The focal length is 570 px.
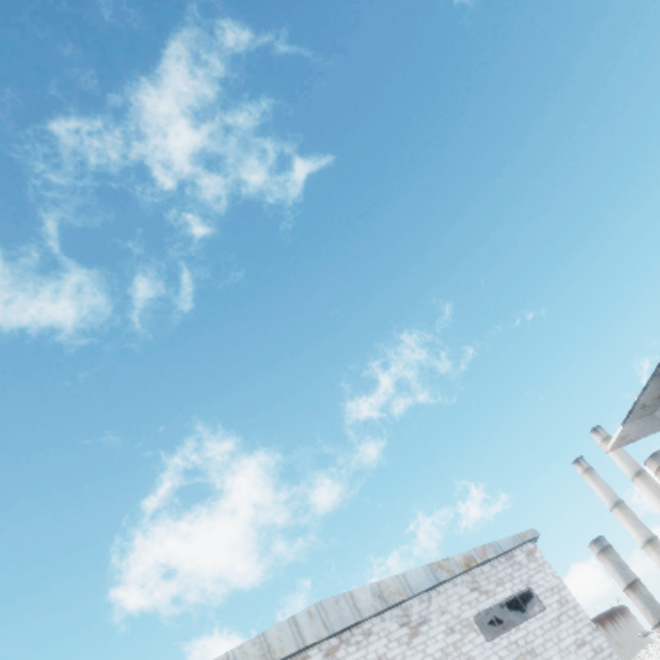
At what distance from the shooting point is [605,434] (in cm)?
7295

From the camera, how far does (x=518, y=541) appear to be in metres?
22.5

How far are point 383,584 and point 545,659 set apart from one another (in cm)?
644

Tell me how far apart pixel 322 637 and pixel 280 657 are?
1494 mm

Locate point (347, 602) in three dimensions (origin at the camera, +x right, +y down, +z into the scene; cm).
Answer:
(80, 987, 2035)

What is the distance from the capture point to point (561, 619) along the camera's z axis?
20.3 metres

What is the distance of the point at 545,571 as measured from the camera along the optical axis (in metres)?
21.8

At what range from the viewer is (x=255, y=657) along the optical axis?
18.9 meters

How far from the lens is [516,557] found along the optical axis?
2221 centimetres

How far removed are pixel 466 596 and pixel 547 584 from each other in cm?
346

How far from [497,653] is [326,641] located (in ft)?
20.1

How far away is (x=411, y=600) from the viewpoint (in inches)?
817

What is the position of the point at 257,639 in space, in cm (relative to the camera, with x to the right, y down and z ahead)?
(-225, 1040, 1932)

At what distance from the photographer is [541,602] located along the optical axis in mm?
20786

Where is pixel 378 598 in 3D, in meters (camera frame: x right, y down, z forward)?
(1.90, 9.88, 20.48)

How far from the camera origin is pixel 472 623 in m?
20.1

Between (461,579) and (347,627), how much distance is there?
16.0 ft
